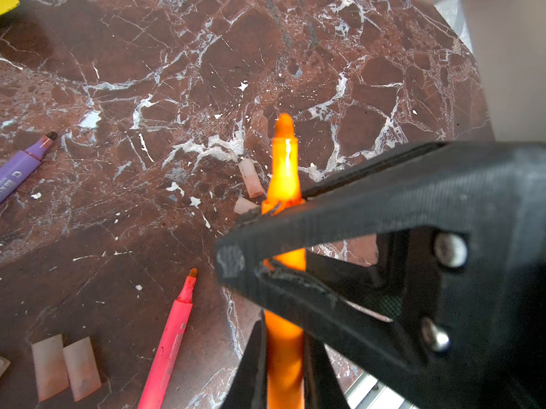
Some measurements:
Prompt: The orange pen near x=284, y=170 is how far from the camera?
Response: 3.1 in

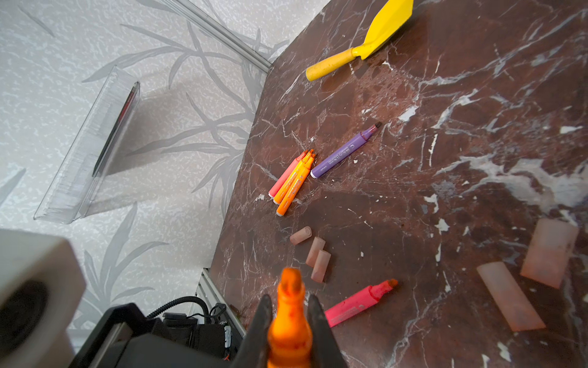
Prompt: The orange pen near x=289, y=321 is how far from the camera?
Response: 2.7 in

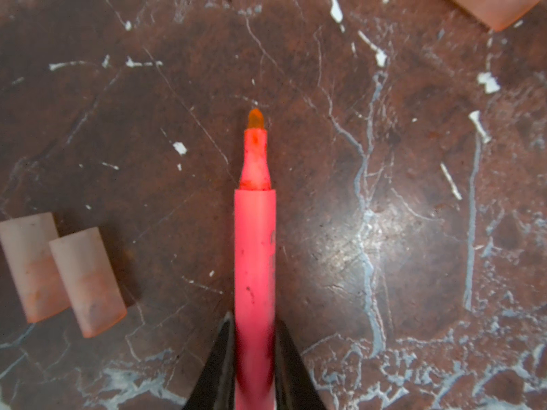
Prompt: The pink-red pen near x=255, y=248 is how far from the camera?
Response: 3.1 in

